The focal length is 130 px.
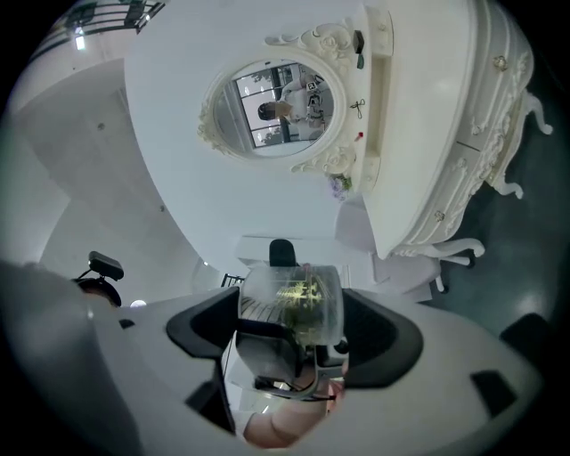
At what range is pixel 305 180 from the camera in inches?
30.52

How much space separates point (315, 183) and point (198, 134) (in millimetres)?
715

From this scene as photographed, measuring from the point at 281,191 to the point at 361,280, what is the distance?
0.95m

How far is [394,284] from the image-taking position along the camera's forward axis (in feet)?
2.65

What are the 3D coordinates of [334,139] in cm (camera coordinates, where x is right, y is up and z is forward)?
(21.0, 38.1, 51.7)

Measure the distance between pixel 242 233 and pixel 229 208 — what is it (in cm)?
38.7

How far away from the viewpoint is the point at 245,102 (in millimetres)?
474

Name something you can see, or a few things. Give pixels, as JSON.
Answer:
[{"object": "clear cap", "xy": [294, 297]}]

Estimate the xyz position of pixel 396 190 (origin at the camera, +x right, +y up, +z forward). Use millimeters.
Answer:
(366, 118, 367)

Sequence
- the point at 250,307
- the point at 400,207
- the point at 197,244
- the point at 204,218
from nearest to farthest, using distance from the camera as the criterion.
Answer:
the point at 250,307 → the point at 400,207 → the point at 204,218 → the point at 197,244

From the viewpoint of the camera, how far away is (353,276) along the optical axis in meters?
1.03

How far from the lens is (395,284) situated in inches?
31.41

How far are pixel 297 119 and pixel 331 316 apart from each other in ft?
2.32

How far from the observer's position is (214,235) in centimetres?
158.3

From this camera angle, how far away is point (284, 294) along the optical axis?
10.0cm

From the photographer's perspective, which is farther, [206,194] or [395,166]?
[206,194]

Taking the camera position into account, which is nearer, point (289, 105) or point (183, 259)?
point (289, 105)

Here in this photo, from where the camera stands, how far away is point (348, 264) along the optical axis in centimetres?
109.8
